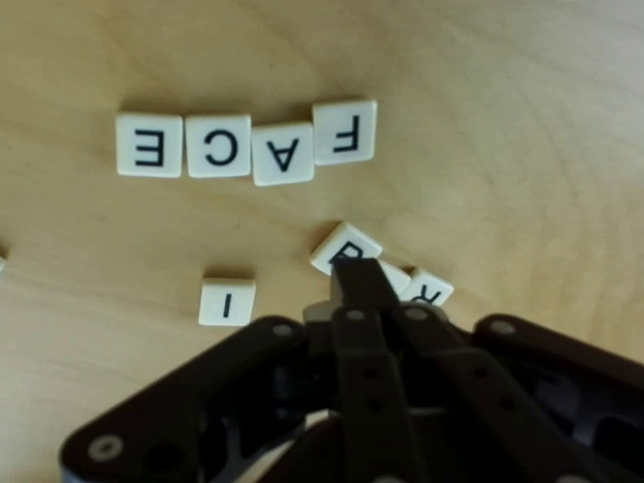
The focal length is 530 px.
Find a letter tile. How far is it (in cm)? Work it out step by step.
Pixel: (219, 148)
Edges: (186, 148), (250, 145)
Apparent size = √((250 − 186)² + (148 − 145)²) = 64 px
Physical size ≈ 1.9 cm
Distance from the camera = focal length × physical size / apparent size = 530 × 1.9 / 64 = 15.7 cm
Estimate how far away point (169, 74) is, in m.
0.14
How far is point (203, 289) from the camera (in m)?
0.18
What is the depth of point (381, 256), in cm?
19.0
